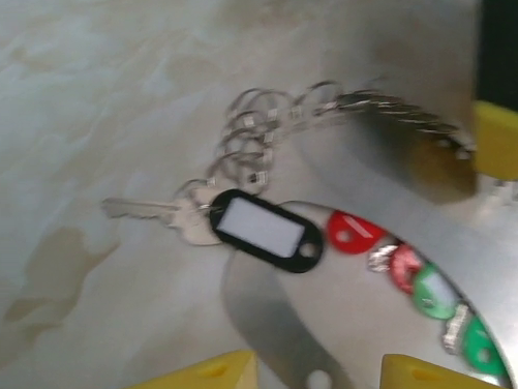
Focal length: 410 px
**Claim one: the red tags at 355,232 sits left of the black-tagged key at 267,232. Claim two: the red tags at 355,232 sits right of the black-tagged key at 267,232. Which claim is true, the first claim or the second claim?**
The second claim

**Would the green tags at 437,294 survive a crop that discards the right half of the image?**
No

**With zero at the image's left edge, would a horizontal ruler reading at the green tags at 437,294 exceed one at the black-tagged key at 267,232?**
Yes

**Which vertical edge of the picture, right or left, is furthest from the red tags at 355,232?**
Left

